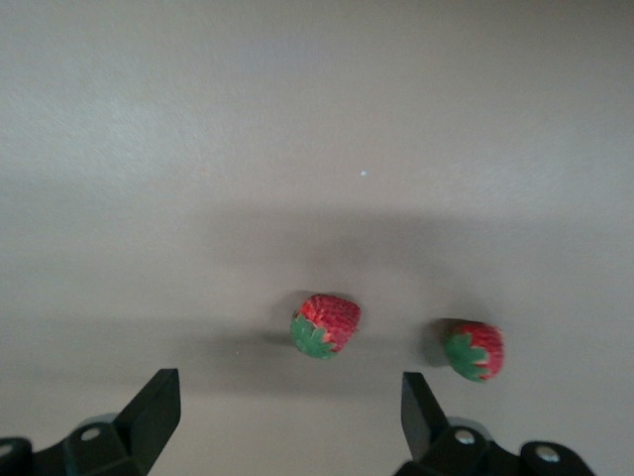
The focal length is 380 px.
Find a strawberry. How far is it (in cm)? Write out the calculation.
Position in the image: (324, 322)
Opposite edges: (313, 356), (333, 296)
Span in the image = sqrt((333 - 313)^2 + (356 - 296)^2) = 63 px
Actual span: about 3.1 cm
Distance from the camera = focal length * actual span / span in the image = 380 * 3.1 / 63 = 18.7 cm
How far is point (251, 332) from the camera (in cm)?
21.5
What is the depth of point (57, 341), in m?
0.21
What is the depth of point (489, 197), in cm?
21.6
